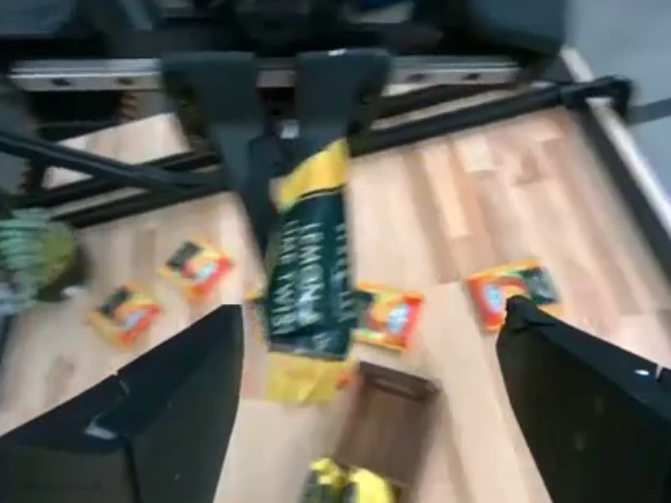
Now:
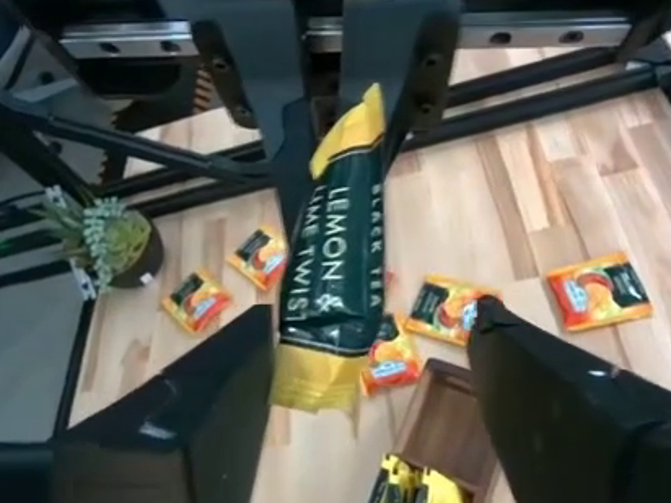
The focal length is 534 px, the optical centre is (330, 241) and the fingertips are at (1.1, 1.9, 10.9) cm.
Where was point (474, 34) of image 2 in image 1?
[397, 74]
